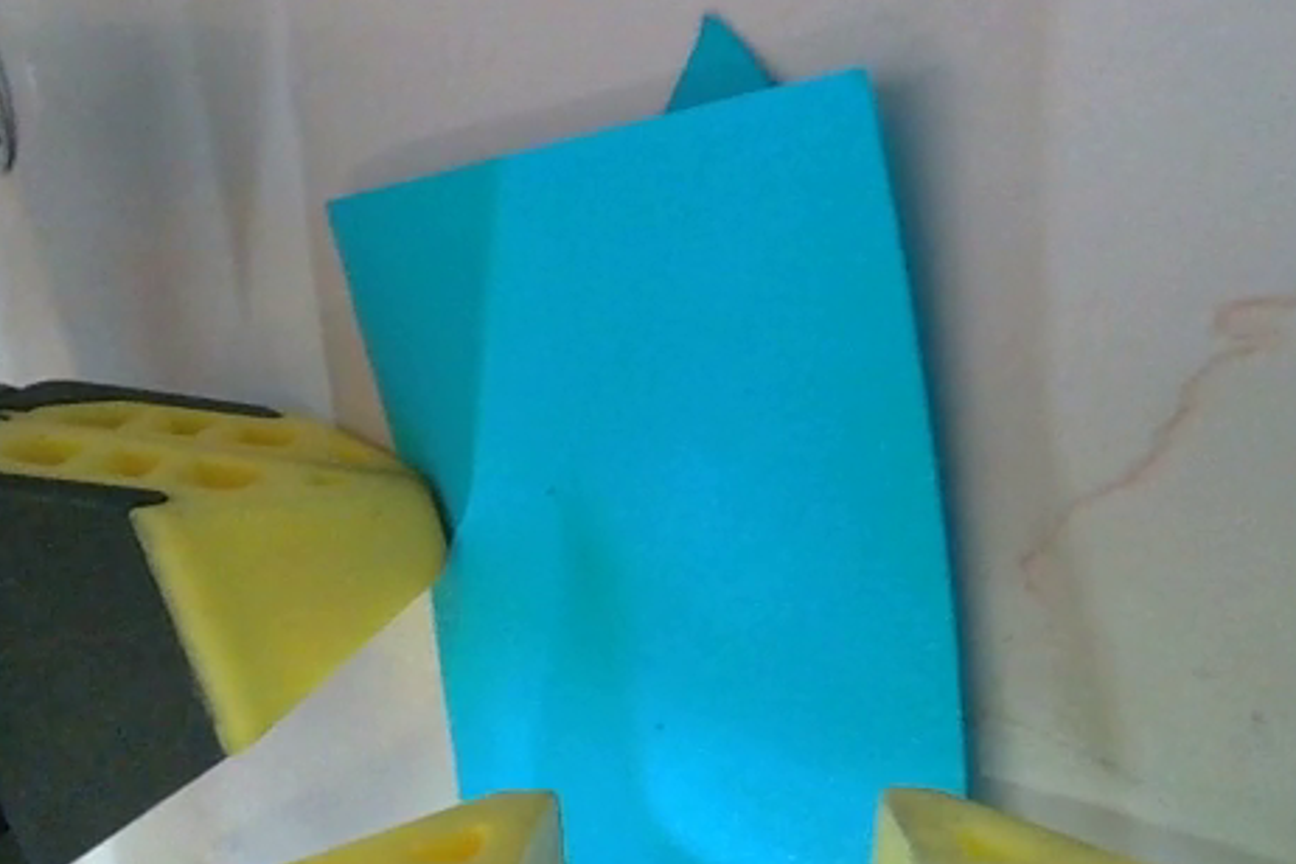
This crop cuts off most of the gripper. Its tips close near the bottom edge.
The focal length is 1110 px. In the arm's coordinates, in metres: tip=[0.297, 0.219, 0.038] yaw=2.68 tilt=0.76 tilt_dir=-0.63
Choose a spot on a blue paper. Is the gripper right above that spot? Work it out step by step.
Blue paper: pixel (638, 332)
Where the gripper would land: (885, 728)
Error right in the picture ~ -0.033 m
Error up in the picture ~ 0.035 m
Picture right, in the arm's axes = (cos(yaw), sin(yaw)) = (cos(2.68), sin(2.68)) = (-0.895, 0.445)
Picture up, in the arm's axes = (-sin(yaw), cos(yaw)) = (-0.445, -0.895)
Move = error right * picture right + error up * picture up = -0.033 * (-0.895, 0.445) + 0.035 * (-0.445, -0.895) = (0.014, -0.046) m
New position = tip + move = (0.297, 0.219) + (0.014, -0.046) = (0.311, 0.173) m
Length of the move = sqrt(0.014**2 + (-0.046)**2) = 0.048 m
Lined up (within 0.02 m)? 0.048 >= 0.02, so no
